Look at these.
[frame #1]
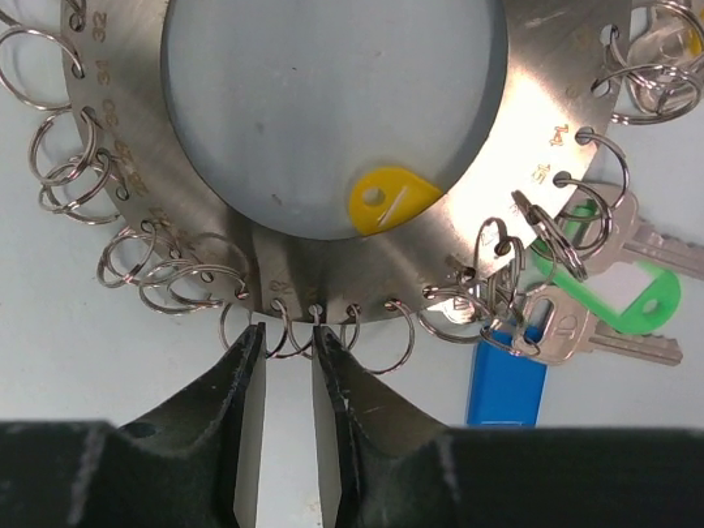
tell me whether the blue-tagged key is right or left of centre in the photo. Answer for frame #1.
Right.
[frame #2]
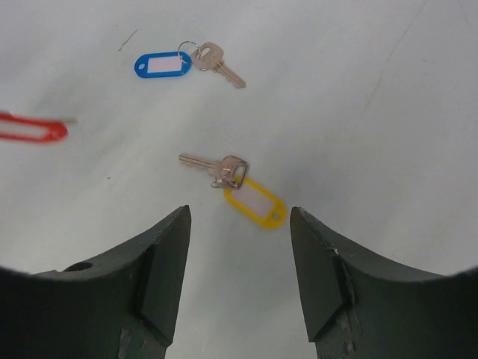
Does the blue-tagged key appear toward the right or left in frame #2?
Left.
